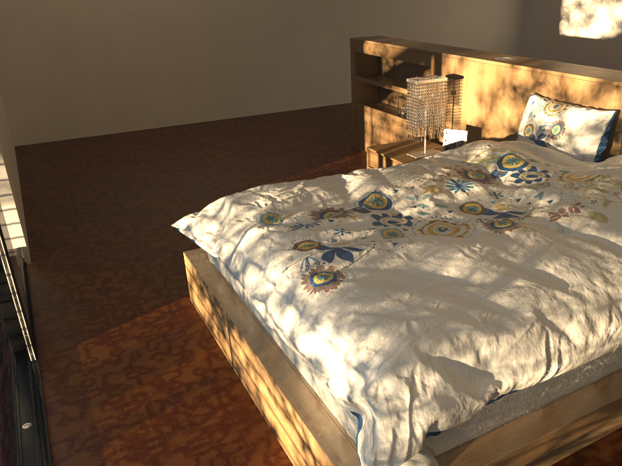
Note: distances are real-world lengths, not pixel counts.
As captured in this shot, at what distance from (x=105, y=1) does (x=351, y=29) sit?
2.74 meters

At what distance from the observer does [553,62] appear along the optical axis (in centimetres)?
355

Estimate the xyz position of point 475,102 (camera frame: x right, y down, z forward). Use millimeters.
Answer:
(1099, -876, 3883)

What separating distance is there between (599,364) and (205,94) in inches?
220

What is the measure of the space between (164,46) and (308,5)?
170 centimetres

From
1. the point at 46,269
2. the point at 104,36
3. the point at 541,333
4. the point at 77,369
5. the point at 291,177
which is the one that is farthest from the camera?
the point at 104,36

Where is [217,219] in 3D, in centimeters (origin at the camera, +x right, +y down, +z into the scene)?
(-40, -6, 261)

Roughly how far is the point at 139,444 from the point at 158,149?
3988 mm

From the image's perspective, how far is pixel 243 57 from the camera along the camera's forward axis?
6679mm

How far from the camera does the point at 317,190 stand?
2.69 meters

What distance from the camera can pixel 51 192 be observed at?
4718 mm

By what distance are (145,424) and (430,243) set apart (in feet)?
4.03

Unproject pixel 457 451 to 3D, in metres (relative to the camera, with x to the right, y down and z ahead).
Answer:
(0.41, 0.61, 1.62)

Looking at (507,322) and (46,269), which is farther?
(46,269)

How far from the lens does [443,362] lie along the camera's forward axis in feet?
5.10

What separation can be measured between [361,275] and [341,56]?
5710mm

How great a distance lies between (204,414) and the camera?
88.7 inches

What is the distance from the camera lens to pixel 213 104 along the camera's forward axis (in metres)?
6.72

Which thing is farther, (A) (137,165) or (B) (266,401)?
(A) (137,165)

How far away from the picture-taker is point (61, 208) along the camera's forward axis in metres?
4.37

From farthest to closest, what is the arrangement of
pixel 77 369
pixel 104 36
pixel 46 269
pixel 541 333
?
pixel 104 36
pixel 46 269
pixel 77 369
pixel 541 333

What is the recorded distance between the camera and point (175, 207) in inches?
169

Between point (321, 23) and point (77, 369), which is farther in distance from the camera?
point (321, 23)
